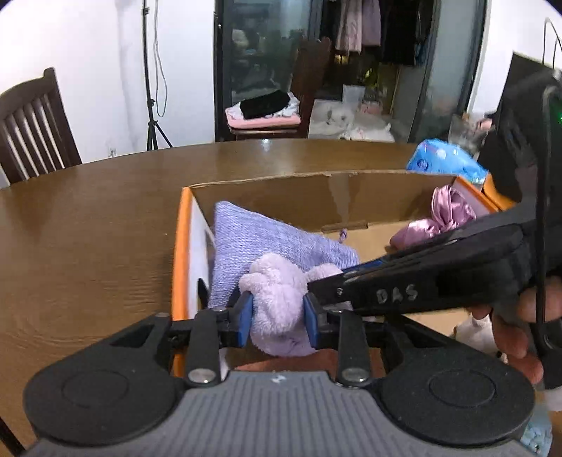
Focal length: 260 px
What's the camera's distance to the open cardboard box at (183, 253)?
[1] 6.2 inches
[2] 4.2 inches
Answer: [1] 6.2 inches
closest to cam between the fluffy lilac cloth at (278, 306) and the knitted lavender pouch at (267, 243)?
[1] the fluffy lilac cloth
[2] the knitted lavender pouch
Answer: [1] the fluffy lilac cloth
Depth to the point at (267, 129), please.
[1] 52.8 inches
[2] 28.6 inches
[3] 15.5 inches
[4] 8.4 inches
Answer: [1] 52.8 inches
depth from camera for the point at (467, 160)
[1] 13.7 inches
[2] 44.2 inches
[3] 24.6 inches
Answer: [1] 13.7 inches
